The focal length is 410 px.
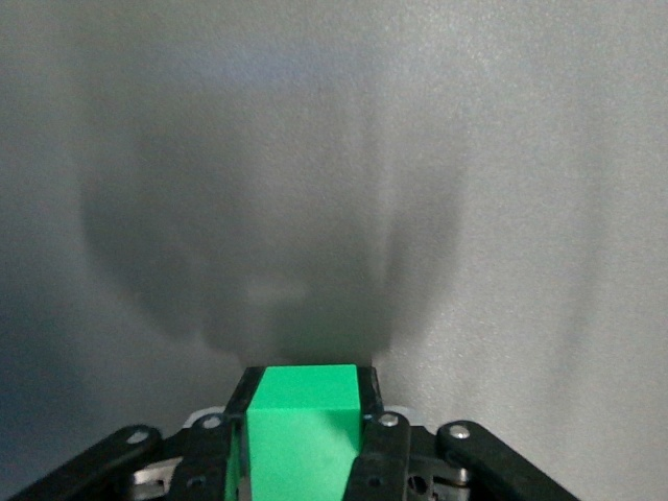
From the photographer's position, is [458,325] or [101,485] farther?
[458,325]

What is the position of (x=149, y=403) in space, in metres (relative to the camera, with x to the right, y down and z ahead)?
(-0.079, 0.063, 0.170)

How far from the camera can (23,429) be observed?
0.177m

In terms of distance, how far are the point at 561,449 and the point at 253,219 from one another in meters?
0.153

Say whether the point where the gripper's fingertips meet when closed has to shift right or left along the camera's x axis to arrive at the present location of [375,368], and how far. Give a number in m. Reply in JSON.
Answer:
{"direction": "right", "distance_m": 0.025}

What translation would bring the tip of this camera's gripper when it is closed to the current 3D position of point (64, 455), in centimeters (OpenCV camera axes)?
(-11.2, 2.8, 1.5)

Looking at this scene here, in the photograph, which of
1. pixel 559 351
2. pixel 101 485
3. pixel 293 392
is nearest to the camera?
pixel 101 485

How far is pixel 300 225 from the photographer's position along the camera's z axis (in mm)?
148

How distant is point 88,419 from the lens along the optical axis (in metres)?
0.173

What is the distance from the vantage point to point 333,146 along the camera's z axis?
5.53 inches

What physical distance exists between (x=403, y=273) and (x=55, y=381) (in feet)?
0.501

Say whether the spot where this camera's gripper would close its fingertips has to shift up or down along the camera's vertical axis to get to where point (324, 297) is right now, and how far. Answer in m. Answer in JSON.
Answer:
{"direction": "up", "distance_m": 0.046}

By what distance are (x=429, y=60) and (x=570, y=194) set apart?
0.219 feet

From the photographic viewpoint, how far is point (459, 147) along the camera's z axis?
138 mm

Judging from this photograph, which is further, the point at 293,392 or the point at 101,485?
the point at 293,392

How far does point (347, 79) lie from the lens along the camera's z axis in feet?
0.443

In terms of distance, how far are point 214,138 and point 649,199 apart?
152mm

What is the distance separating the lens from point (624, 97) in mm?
131

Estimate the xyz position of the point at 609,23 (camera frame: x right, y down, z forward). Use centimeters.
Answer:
(8.6, -7.3, 12.7)

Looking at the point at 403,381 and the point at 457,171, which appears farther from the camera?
the point at 403,381

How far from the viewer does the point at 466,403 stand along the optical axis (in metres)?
0.160

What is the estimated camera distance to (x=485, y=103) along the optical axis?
5.28 inches

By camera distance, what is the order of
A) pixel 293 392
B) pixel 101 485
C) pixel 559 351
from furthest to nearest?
1. pixel 559 351
2. pixel 293 392
3. pixel 101 485

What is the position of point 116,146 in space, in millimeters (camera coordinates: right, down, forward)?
(-80, -39, 145)

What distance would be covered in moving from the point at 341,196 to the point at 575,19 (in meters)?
0.093

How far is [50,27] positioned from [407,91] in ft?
0.404

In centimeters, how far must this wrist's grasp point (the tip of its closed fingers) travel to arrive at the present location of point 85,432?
10.2
